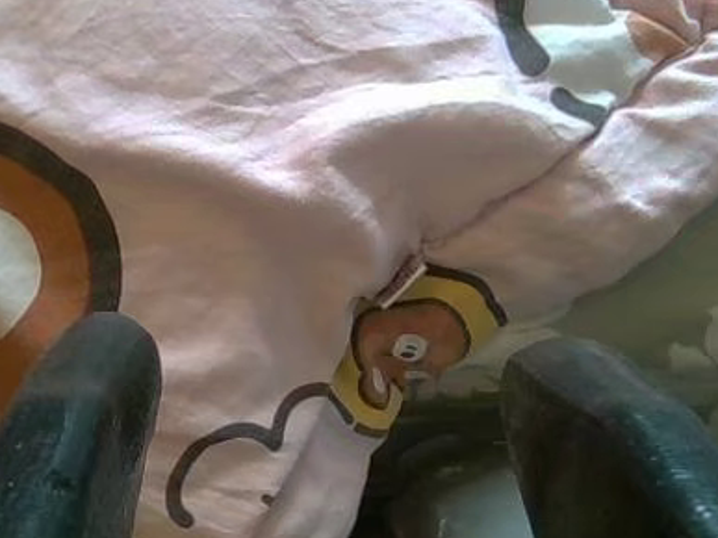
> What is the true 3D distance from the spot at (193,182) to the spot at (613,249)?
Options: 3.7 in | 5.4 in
5.4 in
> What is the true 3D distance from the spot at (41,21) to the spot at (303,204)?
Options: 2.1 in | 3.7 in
3.7 in
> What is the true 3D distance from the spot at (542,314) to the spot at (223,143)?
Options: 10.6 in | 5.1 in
5.1 in
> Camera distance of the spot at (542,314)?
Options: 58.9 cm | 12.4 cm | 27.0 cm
27.0 cm
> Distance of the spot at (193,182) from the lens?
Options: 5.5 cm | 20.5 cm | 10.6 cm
20.5 cm
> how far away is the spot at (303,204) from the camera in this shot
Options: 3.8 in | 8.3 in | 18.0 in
8.3 in
